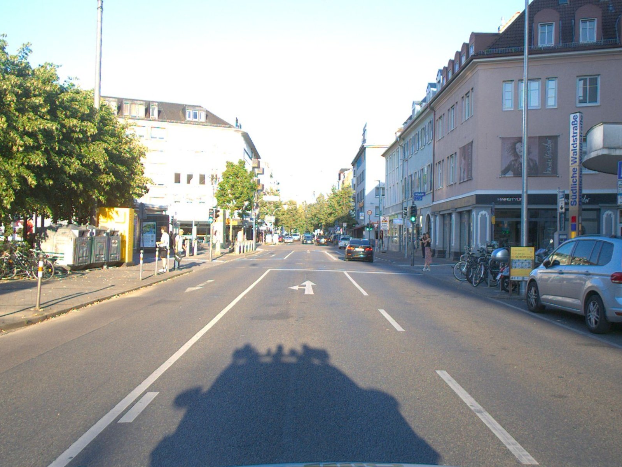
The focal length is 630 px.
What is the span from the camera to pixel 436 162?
47.1 metres

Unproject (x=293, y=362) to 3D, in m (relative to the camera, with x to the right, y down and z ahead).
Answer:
(-0.21, 1.43, 7.36)

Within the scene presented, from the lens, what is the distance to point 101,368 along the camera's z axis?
7.25 metres

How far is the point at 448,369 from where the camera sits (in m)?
7.20

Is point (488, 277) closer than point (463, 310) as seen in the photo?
No

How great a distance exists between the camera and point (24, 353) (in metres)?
8.40

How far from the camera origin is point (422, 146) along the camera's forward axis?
52565 millimetres

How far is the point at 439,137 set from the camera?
4625 cm

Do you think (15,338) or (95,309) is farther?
(95,309)

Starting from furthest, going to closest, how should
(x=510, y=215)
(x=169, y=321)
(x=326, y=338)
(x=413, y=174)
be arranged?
(x=413, y=174) → (x=510, y=215) → (x=169, y=321) → (x=326, y=338)

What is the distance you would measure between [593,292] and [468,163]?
2729 cm

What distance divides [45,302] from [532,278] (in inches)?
421

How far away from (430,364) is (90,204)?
2173cm

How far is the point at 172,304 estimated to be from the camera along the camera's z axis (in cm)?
1359

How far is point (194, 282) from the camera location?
20.1 meters

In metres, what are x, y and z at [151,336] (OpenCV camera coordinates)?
(-2.40, 1.48, 9.49)

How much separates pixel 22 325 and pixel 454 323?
756 centimetres

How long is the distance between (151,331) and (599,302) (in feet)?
24.6

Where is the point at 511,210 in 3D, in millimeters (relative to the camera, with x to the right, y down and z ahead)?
(11470, -1269, 35706)

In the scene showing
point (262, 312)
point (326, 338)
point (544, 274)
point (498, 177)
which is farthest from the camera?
point (498, 177)

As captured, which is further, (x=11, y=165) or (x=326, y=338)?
(x=11, y=165)

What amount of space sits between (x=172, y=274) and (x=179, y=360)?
16.4 meters

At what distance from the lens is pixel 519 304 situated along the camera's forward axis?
14.1 m
